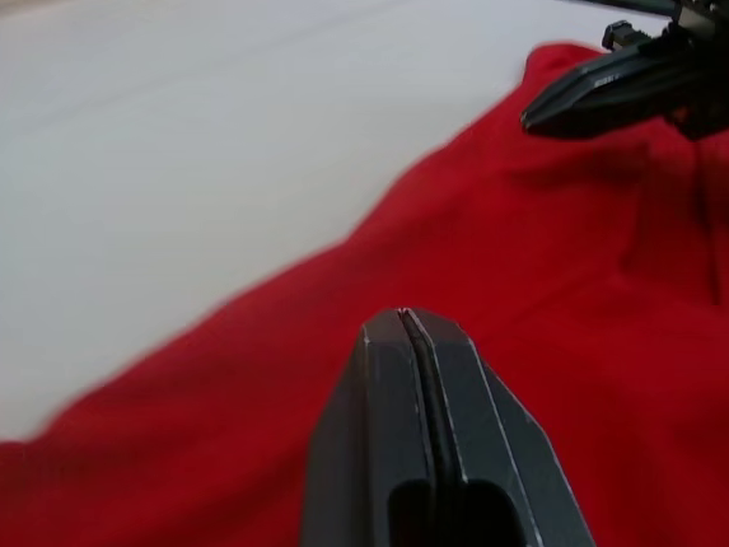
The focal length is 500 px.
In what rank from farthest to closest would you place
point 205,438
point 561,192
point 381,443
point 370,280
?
point 561,192
point 370,280
point 205,438
point 381,443

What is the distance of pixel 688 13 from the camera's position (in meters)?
0.196

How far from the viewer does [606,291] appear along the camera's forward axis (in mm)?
169

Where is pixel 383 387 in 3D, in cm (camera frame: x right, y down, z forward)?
(0.2, 1.5, 6.6)

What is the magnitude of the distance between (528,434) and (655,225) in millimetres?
172

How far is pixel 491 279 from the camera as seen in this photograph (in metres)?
0.171

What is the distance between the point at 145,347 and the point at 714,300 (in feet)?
0.619

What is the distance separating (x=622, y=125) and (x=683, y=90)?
0.087ft

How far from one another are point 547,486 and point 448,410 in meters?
0.014

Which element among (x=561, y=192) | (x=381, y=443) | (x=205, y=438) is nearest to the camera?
(x=381, y=443)

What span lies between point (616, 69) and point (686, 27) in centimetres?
2.8

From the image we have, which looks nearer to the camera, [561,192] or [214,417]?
[214,417]

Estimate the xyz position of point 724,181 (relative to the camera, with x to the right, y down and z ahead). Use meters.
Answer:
(0.159, -0.041, 0.224)

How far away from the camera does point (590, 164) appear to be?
225 millimetres

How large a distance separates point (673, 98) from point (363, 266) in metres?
0.137

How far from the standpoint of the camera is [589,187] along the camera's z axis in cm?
21.0

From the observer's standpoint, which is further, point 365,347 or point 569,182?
point 569,182

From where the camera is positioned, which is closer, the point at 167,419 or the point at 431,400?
the point at 431,400

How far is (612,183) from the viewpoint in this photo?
21.3cm

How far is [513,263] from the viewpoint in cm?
17.6

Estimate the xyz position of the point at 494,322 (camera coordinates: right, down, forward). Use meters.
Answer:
(0.040, 0.015, 0.157)

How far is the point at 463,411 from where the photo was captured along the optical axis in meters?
0.064

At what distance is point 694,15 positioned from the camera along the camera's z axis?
192 mm
